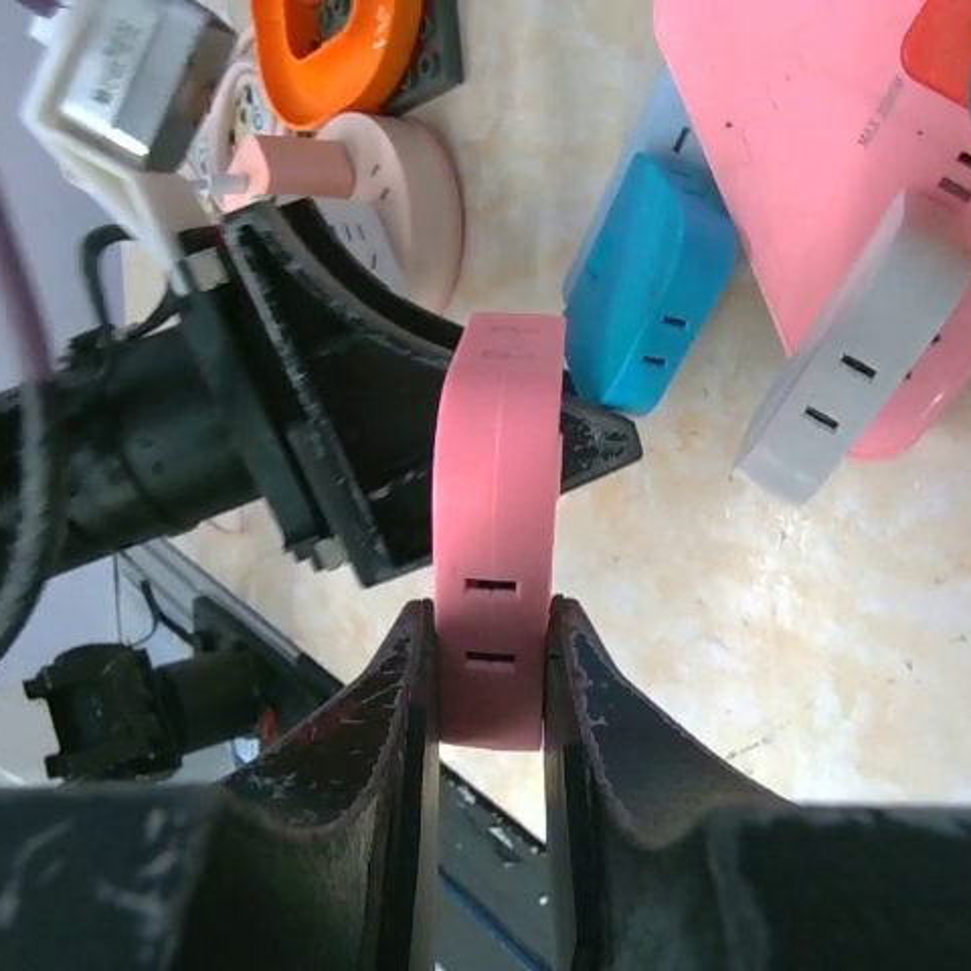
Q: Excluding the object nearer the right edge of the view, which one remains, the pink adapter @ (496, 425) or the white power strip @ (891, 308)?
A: the pink adapter
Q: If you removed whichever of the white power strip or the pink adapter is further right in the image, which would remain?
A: the pink adapter
